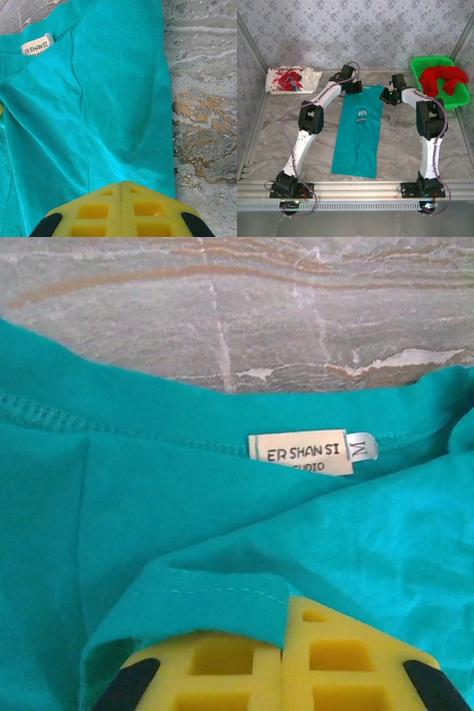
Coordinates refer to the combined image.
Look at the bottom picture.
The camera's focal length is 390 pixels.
> What is the distance that the fingertips are from the neck label at x=300, y=453, in cm?
Around 5.3 centimeters.
